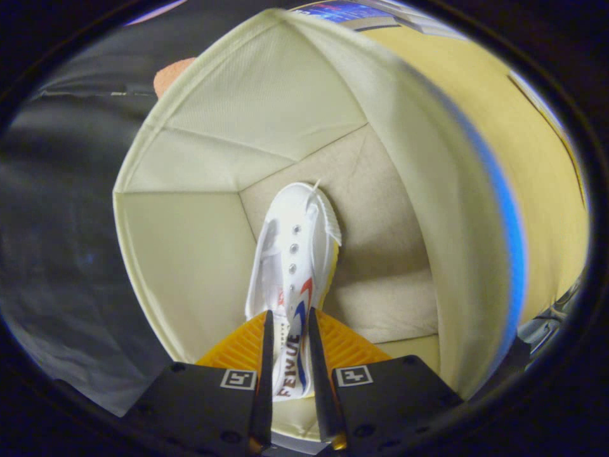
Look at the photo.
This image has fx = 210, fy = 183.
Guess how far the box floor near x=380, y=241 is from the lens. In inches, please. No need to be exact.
8 inches.
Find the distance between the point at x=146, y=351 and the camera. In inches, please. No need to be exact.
12 inches.
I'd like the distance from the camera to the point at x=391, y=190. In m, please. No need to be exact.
0.17 metres.
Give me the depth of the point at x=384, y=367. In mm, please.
63 millimetres.
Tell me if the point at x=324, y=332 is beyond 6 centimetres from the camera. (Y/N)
Y.
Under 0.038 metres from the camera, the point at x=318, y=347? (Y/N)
N.
